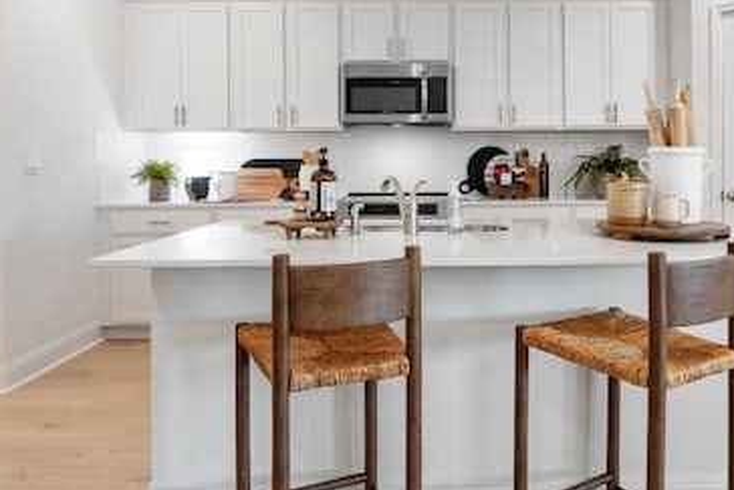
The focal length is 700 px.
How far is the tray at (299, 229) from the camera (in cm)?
236.5
